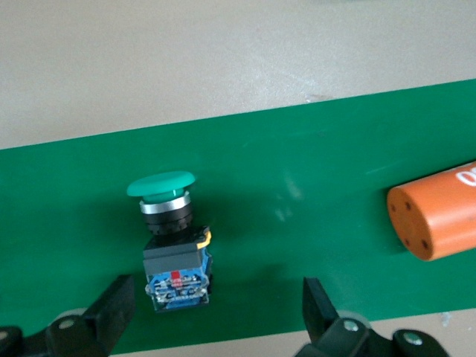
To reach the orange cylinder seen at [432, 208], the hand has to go right.
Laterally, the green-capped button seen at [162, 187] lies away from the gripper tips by 0.03 meters to the left.
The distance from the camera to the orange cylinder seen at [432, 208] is 0.15 meters.
